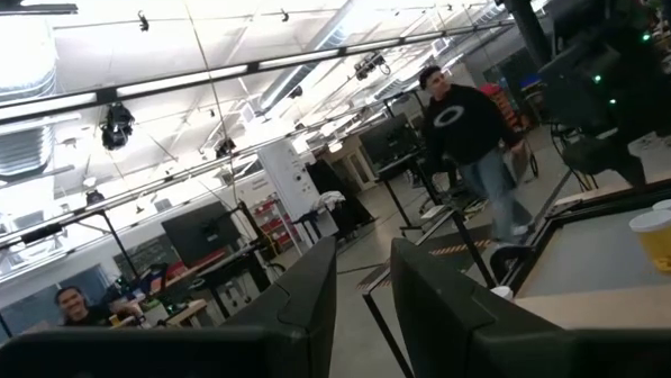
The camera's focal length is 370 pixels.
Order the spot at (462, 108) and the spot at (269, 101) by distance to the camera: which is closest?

spot at (462, 108)

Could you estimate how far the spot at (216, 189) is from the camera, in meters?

4.8

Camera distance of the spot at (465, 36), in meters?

5.0

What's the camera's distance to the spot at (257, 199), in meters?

4.9

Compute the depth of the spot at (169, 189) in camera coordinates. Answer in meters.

4.7

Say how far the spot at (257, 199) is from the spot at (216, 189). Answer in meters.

0.6

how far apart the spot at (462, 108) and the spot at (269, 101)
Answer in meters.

2.8

